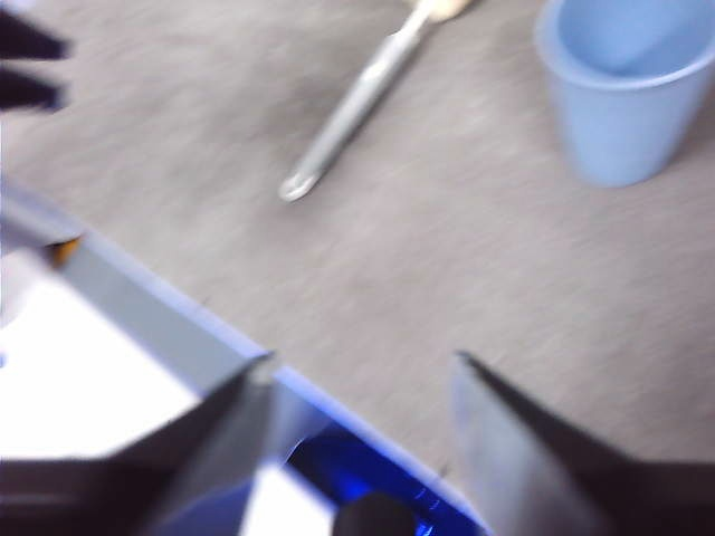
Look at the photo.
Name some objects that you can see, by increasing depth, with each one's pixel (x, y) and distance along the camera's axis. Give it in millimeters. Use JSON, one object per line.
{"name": "blue plastic cup", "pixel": [604, 38], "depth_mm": 294}
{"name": "spoon with metal handle", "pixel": [375, 79], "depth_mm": 409}

